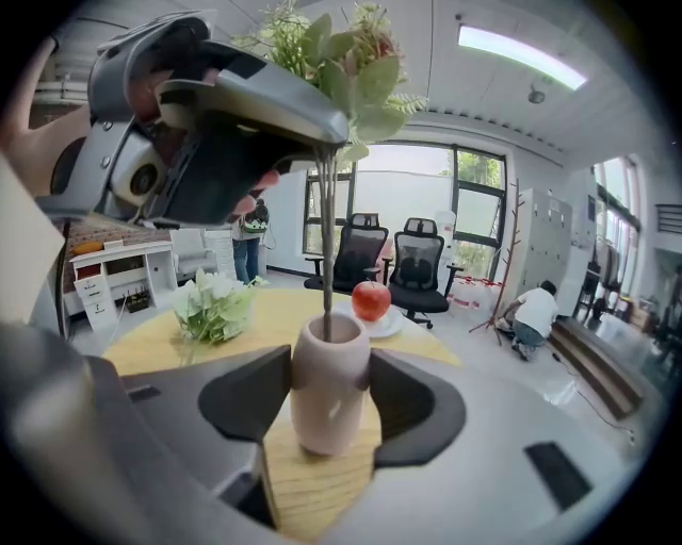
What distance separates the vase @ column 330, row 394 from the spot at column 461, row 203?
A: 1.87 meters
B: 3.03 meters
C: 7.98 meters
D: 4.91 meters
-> B
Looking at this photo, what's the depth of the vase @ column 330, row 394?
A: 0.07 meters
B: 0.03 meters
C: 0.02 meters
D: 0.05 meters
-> A
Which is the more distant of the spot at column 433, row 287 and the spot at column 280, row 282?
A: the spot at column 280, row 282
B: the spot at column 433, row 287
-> A
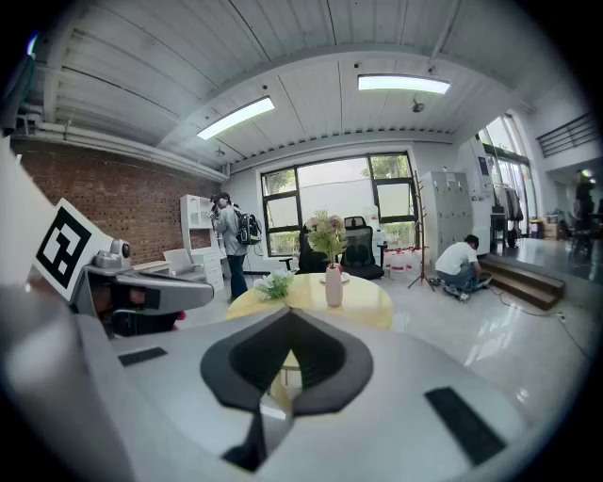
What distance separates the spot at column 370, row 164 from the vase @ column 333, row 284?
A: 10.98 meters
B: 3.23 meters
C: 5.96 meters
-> B
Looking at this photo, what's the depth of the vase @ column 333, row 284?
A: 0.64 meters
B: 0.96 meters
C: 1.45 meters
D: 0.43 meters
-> D
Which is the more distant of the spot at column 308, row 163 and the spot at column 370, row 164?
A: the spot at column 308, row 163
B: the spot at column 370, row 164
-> A
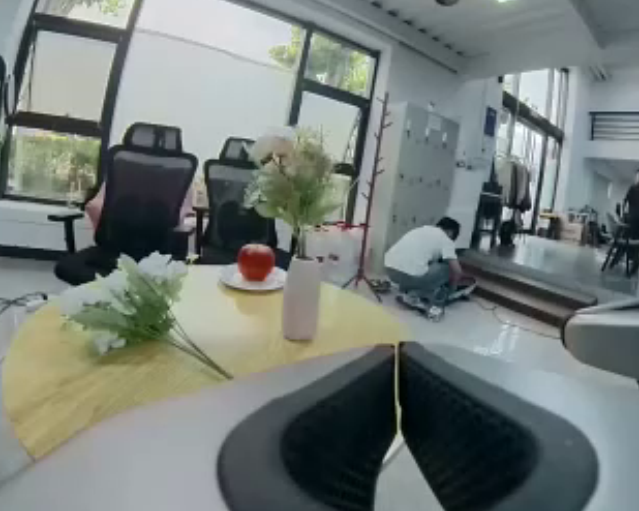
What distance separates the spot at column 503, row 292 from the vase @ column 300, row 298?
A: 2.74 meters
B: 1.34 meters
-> A
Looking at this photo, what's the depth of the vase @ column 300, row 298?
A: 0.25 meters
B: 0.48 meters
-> B
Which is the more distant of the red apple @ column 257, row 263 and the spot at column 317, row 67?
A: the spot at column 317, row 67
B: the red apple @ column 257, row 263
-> A
